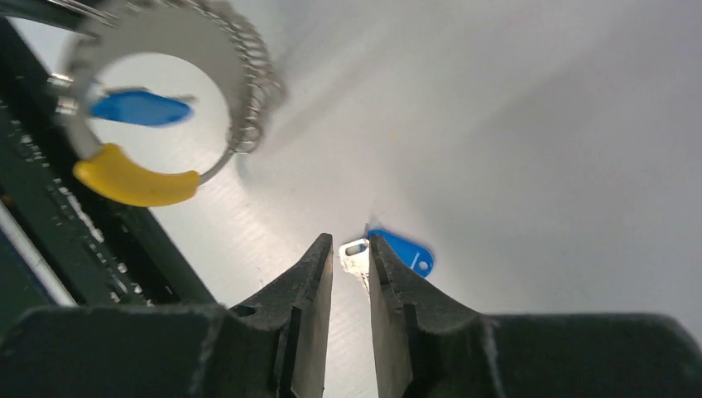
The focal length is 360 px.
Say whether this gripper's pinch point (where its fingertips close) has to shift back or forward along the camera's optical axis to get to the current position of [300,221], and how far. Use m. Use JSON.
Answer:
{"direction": "forward", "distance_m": 0.084}

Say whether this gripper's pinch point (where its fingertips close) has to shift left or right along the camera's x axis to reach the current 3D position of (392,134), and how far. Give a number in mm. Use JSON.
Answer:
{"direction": "right", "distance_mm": 26}

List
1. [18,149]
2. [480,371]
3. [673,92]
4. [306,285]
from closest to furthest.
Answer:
[480,371]
[306,285]
[673,92]
[18,149]

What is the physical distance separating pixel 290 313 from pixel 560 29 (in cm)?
22.8

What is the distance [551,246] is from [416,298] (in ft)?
0.570

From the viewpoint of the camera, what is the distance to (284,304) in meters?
0.077

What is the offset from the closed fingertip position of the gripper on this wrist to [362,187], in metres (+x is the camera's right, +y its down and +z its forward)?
(0.007, -0.024, 0.078)

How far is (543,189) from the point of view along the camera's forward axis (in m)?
0.216

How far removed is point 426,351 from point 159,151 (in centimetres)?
24.6

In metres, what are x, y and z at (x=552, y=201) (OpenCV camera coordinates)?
(0.121, 0.001, 0.216)

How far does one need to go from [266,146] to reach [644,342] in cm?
22.1

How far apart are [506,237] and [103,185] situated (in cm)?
21.1

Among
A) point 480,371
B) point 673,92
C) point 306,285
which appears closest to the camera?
point 480,371

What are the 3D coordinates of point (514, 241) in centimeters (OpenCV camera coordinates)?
(10.0, 2.6, 22.0)

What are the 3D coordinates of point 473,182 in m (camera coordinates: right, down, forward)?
(0.074, -0.011, 0.220)

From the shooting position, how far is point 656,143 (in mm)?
208

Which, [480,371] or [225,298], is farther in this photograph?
[225,298]

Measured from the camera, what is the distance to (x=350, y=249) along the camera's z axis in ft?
0.759

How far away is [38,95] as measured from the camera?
0.250m

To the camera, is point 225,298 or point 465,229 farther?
point 225,298

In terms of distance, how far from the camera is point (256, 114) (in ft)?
0.736

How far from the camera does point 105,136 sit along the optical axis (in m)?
0.244

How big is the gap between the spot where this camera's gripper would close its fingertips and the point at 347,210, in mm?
81

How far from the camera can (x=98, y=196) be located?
255mm

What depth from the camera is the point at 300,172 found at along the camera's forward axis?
231 mm

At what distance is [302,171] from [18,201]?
0.679ft

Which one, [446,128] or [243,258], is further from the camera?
[243,258]
